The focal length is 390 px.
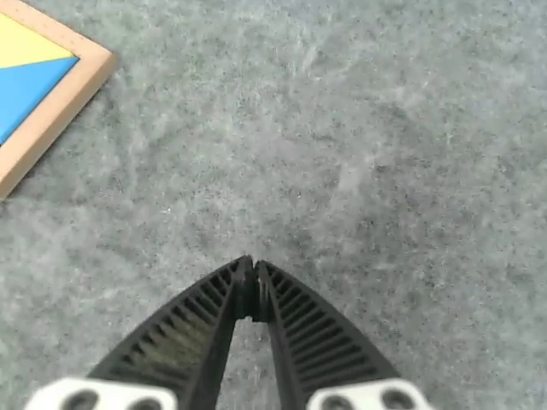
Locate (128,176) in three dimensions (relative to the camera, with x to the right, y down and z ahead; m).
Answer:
(-0.057, -0.010, 0.158)

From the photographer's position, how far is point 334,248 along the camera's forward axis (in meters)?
0.155

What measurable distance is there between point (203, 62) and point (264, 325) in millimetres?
116

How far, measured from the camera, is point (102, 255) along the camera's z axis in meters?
0.149

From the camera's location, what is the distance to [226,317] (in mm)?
105

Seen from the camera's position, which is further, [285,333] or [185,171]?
[185,171]

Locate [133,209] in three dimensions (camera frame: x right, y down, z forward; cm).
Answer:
(-5.4, 0.4, 15.4)

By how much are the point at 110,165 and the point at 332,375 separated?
0.121m

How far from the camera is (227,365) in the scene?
141 millimetres

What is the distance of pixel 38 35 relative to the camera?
0.163m

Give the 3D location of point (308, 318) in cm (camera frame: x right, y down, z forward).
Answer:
(1.0, 3.0, 9.8)

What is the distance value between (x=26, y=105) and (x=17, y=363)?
9.7 centimetres

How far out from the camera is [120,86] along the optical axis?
16.8cm

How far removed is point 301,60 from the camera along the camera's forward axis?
0.585ft

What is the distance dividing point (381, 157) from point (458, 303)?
66 mm

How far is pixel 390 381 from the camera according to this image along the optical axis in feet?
0.251

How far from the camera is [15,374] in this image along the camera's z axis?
135 millimetres

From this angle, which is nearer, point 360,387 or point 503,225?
point 360,387

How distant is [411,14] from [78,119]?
6.32 inches

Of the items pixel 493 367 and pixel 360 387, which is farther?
pixel 493 367

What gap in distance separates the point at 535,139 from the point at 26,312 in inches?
8.70

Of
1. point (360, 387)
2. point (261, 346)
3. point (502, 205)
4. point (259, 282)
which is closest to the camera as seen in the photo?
point (360, 387)

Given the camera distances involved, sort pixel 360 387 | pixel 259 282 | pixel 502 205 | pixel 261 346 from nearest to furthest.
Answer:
1. pixel 360 387
2. pixel 259 282
3. pixel 261 346
4. pixel 502 205
